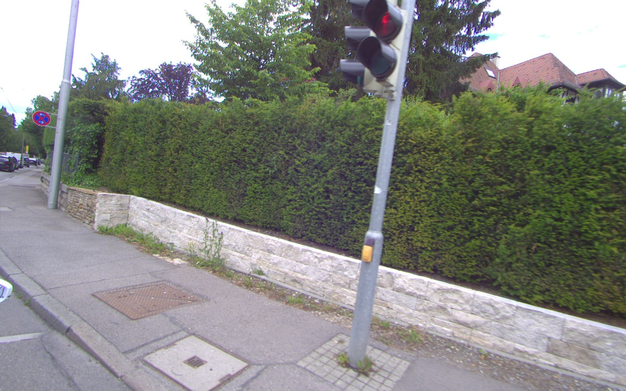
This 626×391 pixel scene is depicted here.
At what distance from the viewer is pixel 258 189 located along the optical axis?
227 inches

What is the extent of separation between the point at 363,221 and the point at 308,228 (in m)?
0.93

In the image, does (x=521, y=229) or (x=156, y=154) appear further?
(x=156, y=154)

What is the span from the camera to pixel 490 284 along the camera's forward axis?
155 inches

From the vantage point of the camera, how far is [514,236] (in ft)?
12.0

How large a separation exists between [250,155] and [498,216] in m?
4.09

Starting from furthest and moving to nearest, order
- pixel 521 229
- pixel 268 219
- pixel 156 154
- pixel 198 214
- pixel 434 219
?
pixel 156 154, pixel 198 214, pixel 268 219, pixel 434 219, pixel 521 229

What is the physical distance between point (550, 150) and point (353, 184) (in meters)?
2.40

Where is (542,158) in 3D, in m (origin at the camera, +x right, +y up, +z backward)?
(2.58, 0.50, -3.64)

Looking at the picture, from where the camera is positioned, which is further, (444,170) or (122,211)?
(122,211)

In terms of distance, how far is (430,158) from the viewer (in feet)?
14.0

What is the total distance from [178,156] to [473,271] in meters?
6.39

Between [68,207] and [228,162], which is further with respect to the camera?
[68,207]

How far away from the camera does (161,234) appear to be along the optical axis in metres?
6.91

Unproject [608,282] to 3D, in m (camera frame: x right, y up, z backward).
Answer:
(3.19, -0.82, -3.49)

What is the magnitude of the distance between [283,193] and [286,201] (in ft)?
0.49

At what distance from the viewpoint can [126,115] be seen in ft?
28.5

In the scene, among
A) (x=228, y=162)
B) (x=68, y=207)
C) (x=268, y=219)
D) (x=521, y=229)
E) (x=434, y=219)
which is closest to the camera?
(x=521, y=229)

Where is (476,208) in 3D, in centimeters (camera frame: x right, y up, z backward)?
(199, -5, -396)

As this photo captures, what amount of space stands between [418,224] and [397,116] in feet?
6.39

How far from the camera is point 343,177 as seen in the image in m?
5.01

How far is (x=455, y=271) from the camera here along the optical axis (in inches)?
156

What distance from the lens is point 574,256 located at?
11.1 ft
